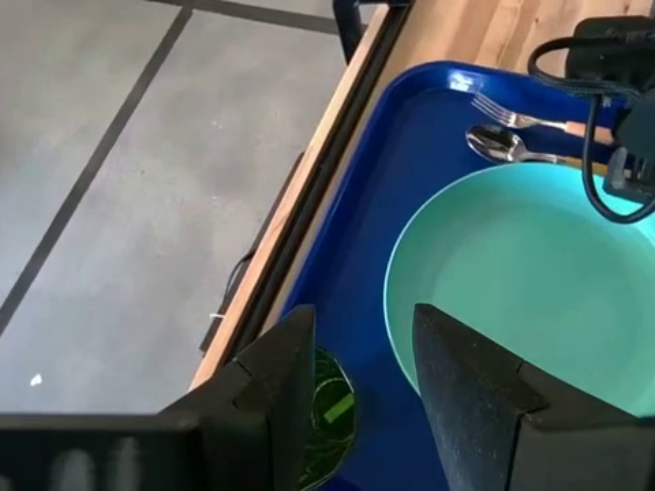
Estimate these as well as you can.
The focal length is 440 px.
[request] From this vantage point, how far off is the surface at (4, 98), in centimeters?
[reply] Maybe 210 centimeters.
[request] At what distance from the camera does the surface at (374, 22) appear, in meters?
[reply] Close to 0.55 meters.
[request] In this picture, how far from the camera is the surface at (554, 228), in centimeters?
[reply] The depth is 42 centimeters.
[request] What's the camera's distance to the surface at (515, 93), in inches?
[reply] Roughly 19 inches.
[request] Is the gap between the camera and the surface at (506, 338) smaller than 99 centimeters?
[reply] Yes
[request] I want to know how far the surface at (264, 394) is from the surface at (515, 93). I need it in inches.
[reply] The distance is about 20 inches.
